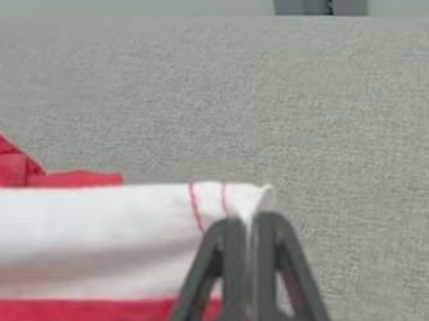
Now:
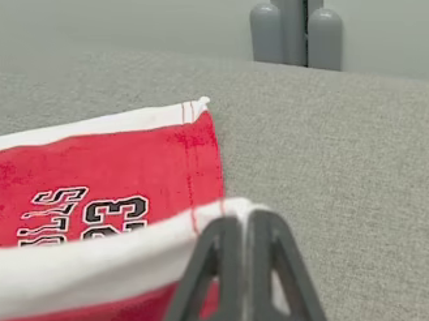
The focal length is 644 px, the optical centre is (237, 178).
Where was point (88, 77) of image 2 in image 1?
[117, 41]
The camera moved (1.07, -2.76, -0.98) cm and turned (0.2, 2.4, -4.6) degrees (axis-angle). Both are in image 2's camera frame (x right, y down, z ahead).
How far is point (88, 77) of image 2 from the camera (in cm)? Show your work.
Same point in image 1: (117, 41)
Lens distortion: small
Without the rotation = (117, 41) rotated by (-0.2, -2.4, 4.6) degrees = (100, 32)
Parallax in y = 32 − 77 = -45 px
Pixels from centre = 32 − 178 = -146 px
Depth = (focal length × move down − pixels from centre × move ahead) / parallax = (644 × (-2.76) − (-146) × (-0.98)) / (-45) = (-1777.44 − 143.08) / (-45) = -1920.52 / (-45) = 42.7 cm
